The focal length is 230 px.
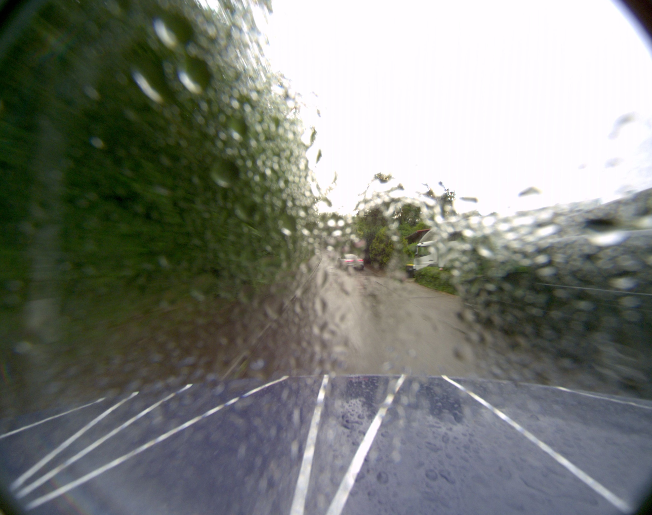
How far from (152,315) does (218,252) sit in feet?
6.16

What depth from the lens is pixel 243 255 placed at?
24.9 feet

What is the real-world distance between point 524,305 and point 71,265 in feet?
20.3

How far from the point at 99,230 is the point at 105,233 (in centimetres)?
16

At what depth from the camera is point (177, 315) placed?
4.94m

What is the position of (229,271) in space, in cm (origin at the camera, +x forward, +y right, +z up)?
(642, -275, -32)

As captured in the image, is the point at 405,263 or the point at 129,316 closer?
the point at 129,316

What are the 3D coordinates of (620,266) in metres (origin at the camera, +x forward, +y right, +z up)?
(2.66, 3.41, -0.08)

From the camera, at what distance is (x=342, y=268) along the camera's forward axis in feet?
72.7

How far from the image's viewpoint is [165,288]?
15.0 feet

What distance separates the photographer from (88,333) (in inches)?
121

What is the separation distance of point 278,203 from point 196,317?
12.3ft

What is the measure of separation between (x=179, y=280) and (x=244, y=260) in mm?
2638

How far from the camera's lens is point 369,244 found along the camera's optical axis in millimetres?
22310

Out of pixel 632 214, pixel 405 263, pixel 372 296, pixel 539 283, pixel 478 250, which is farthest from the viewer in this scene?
pixel 405 263

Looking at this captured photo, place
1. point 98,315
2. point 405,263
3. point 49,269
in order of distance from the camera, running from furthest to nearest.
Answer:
point 405,263, point 98,315, point 49,269

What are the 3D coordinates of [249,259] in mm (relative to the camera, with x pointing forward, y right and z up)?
(7514, -2546, 31)

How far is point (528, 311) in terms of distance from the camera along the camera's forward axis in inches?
140

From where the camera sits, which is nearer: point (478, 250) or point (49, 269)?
point (49, 269)

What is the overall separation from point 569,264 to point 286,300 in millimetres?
6975

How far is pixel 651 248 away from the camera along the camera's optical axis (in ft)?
15.1

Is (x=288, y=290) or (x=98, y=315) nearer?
(x=98, y=315)

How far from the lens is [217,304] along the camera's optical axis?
639 centimetres
